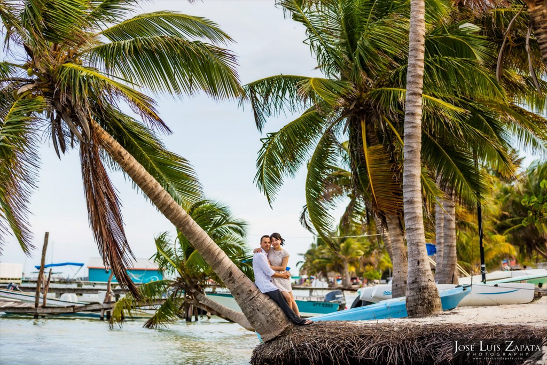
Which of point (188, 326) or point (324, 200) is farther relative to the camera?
point (188, 326)

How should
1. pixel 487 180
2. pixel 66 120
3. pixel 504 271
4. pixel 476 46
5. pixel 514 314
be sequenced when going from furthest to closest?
pixel 504 271 → pixel 487 180 → pixel 476 46 → pixel 514 314 → pixel 66 120

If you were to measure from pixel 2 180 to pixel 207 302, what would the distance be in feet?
33.0

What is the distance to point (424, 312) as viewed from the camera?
10.5 m

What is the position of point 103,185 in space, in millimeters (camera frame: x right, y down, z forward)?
(-2971, 47, 8953)

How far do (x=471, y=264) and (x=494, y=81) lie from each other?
3540 cm

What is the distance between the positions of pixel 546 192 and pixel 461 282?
11.5 m

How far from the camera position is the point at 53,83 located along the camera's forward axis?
848cm

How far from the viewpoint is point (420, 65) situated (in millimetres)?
11195

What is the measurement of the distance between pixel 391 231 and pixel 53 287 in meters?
38.1

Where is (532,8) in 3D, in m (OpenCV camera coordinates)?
(3.57, -2.40, 7.04)

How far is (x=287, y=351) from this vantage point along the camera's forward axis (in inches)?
328

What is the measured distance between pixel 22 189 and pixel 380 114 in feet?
27.9

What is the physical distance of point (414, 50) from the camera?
11.2 metres

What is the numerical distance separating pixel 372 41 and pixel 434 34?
95.1 inches

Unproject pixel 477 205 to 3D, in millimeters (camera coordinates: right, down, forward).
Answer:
(5367, 605, 13461)

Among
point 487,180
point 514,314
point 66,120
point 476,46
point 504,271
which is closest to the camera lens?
point 66,120

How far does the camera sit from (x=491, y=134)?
13.5 metres

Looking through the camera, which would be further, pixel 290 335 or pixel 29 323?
pixel 29 323

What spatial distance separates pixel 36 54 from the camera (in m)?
8.05

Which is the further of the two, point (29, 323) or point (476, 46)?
point (29, 323)

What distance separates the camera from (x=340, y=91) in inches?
483

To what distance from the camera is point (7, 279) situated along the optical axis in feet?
160
